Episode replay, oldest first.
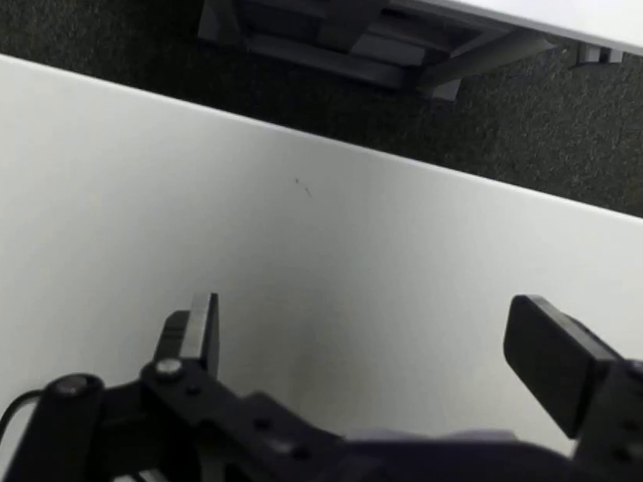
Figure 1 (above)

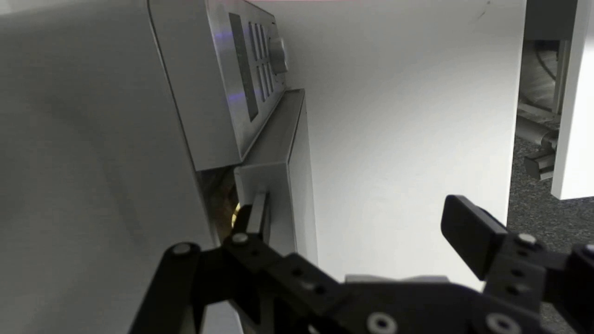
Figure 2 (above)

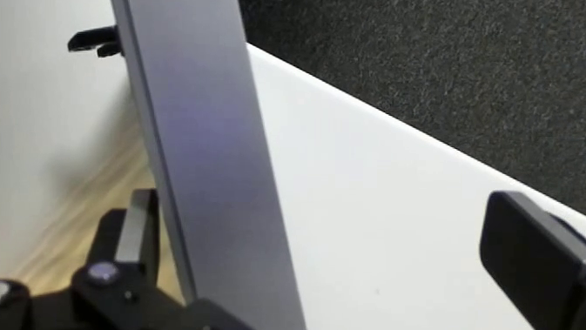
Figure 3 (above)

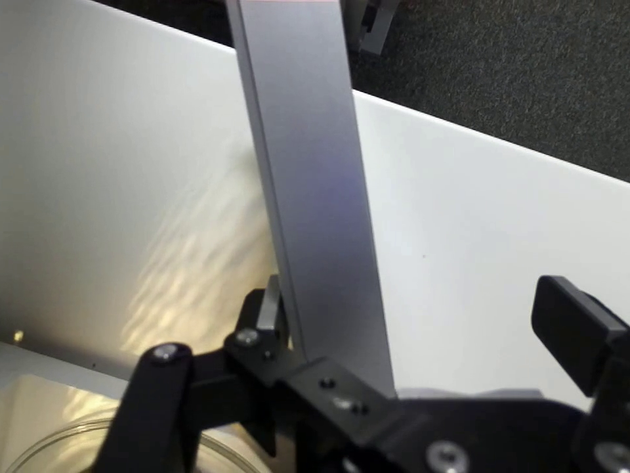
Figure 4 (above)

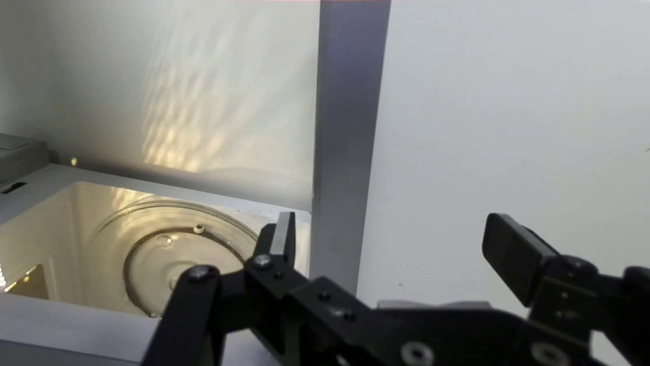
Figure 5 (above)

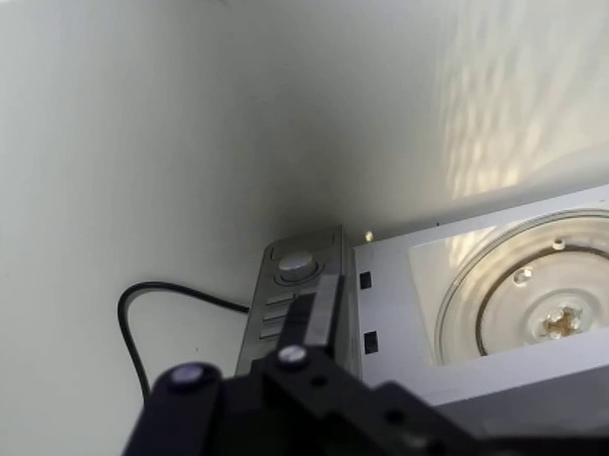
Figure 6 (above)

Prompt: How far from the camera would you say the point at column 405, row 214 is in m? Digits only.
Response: 0.571

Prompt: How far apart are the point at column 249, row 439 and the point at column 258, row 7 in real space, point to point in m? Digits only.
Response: 0.446

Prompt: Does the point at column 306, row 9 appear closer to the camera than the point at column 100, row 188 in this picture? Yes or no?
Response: yes

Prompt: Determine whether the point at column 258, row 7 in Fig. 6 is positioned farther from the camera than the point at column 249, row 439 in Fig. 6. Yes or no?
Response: yes

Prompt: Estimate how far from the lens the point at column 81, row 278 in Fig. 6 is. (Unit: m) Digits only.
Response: 0.620

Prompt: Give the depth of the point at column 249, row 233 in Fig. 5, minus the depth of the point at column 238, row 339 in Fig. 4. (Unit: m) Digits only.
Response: 0.307

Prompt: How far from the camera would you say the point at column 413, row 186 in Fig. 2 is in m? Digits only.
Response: 0.423

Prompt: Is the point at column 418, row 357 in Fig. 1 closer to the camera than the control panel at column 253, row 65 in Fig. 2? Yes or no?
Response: no

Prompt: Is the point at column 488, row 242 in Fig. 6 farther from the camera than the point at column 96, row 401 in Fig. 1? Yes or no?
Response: yes

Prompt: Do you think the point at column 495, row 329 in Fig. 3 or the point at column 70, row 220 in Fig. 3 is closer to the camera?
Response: point at column 70, row 220 in Fig. 3

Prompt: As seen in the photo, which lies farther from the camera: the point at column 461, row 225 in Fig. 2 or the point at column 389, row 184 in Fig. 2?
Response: point at column 389, row 184 in Fig. 2

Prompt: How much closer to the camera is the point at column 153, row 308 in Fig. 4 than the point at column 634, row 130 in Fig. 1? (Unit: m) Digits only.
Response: 1.020

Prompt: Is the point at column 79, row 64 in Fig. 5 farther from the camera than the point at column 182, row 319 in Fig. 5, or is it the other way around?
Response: point at column 79, row 64 in Fig. 5

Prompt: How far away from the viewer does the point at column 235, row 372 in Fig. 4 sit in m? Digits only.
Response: 0.111

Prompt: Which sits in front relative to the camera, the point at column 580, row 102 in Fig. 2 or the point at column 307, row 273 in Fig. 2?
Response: point at column 307, row 273 in Fig. 2

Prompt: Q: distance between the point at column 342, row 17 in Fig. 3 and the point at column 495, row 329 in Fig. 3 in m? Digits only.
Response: 0.980

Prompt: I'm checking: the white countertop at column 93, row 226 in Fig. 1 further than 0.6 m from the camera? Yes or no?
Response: no

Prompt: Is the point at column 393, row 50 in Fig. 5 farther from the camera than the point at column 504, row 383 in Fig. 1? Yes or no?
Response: no

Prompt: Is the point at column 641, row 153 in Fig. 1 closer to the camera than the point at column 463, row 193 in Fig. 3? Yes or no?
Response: no

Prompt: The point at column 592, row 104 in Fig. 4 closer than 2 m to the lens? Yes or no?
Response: yes

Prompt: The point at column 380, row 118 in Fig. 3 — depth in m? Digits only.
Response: 0.413

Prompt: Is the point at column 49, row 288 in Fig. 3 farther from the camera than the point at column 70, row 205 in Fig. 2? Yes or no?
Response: yes

